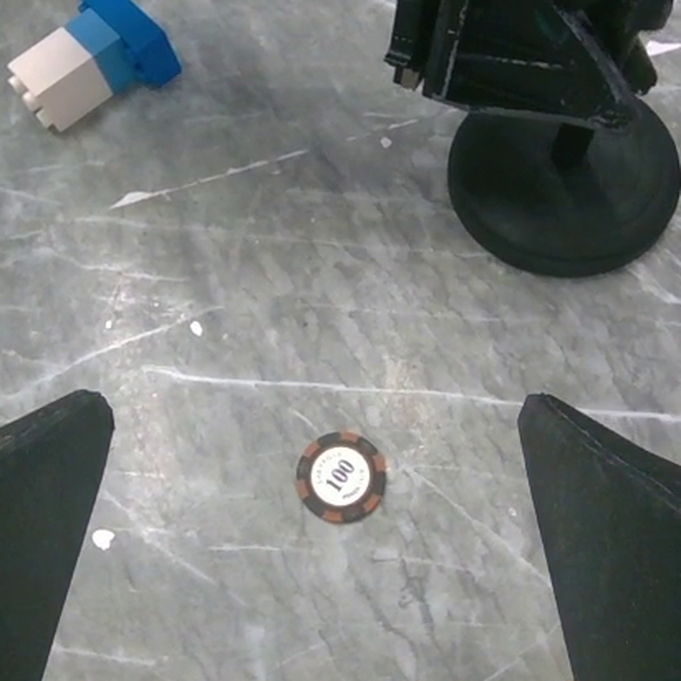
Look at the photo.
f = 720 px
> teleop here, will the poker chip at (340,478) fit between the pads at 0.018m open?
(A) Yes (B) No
B
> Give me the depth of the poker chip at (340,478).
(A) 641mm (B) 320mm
B
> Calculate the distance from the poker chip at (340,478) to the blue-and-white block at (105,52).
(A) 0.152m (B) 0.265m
B
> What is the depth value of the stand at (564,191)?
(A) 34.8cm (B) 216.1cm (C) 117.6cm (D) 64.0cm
A
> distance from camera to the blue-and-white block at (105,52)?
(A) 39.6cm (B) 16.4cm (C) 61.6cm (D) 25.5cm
A
